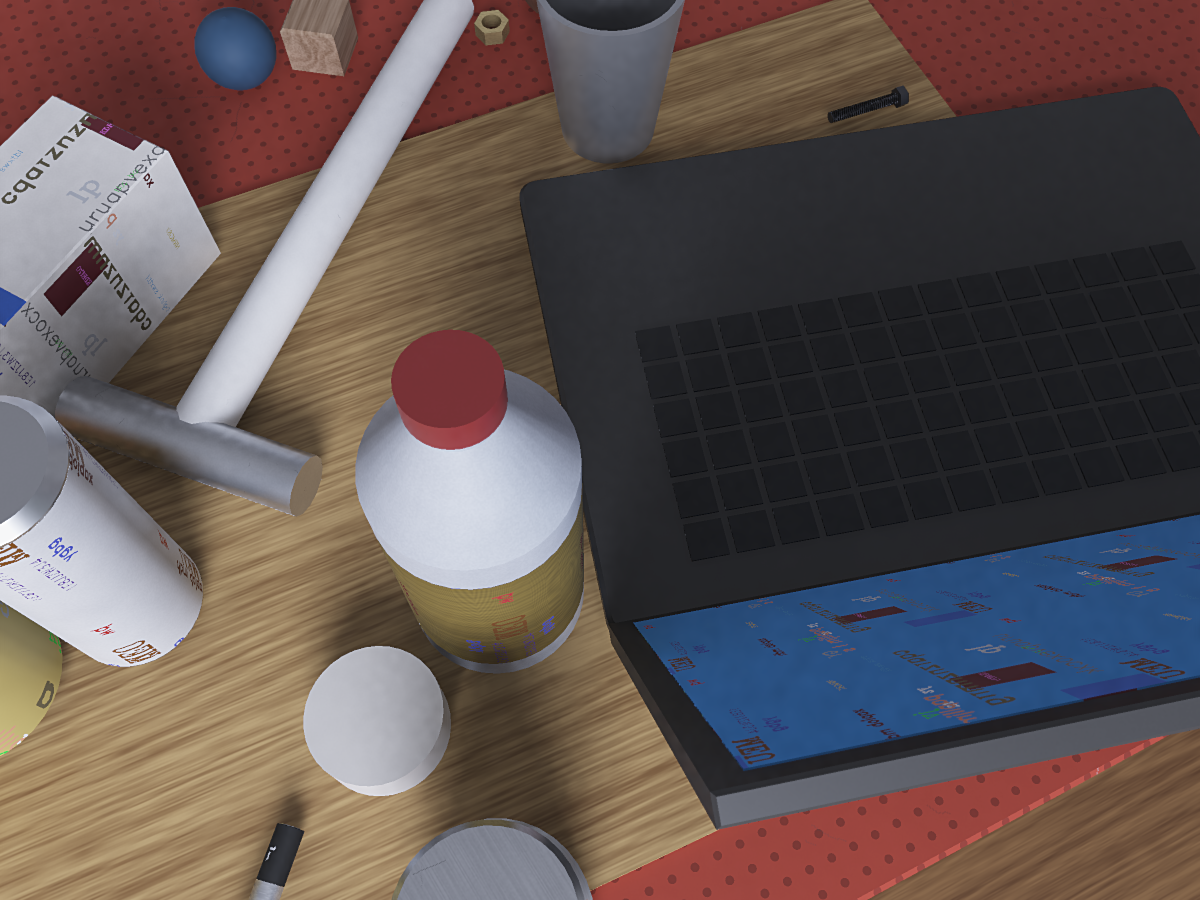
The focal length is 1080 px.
Say how far the can seen at (86, 548) is from the surface at (1041, 738).
284 mm.
Less than 240 mm from the camera: is that where the bolt seen at (894, 98) is?
No.
Please compare the surface at (1041, 738) and the laptop seen at (891, 442) and say which is nearer to the camera.
The surface at (1041, 738).
Depth estimate for the cap seen at (377, 721), please.
397 mm.
How much further away from here is the surface at (249, 383) than the surface at (568, 497)?
139 mm.
Which is closer: the surface at (1161, 400), the can seen at (86, 548)?
The can seen at (86, 548).
Guess how far the surface at (440, 654) is from the lens.
433 mm.
The surface at (1058, 762) is how far from the camera?
419 mm.
